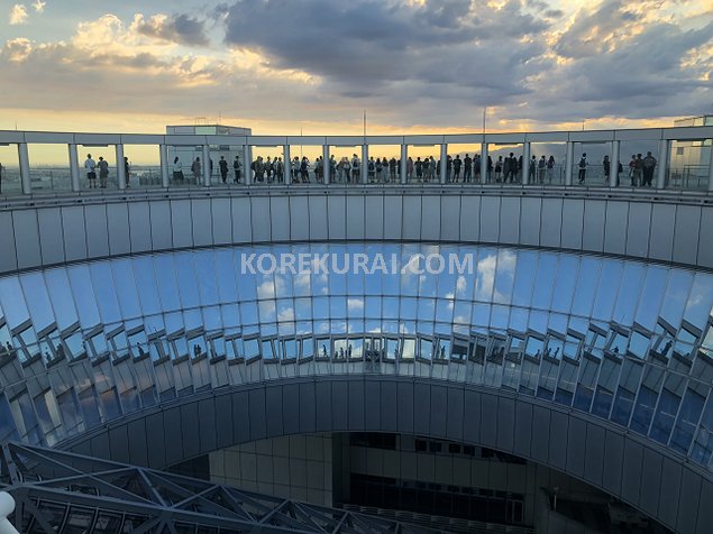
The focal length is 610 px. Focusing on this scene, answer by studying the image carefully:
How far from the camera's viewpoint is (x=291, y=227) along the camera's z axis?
81.6 feet

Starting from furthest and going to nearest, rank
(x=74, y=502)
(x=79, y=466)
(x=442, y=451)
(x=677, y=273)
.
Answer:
1. (x=442, y=451)
2. (x=677, y=273)
3. (x=79, y=466)
4. (x=74, y=502)

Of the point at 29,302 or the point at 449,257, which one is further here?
the point at 449,257

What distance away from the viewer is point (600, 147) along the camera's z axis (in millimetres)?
23047

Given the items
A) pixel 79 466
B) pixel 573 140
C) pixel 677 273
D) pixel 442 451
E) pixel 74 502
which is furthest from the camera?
pixel 442 451

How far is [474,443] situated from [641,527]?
325 inches

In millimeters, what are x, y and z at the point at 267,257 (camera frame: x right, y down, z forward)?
(-3574, -385, 24750)

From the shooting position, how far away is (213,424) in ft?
73.3

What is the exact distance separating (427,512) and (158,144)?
70.8ft

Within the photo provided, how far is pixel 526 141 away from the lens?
24406 millimetres

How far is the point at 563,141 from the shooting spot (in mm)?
23750

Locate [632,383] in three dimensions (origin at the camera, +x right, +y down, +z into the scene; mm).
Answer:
(9065, 3814, 20156)

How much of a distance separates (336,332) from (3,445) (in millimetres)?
13869

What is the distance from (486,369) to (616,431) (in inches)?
204

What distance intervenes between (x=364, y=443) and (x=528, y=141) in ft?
53.5

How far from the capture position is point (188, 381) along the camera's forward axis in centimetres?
2203

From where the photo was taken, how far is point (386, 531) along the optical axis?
16859 mm

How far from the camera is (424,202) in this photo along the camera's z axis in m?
24.9

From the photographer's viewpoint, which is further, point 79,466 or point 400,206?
point 400,206

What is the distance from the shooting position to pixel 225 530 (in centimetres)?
1438

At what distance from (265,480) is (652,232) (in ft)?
67.3

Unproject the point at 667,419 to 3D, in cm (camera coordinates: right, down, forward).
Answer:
(950, 465, 1877)
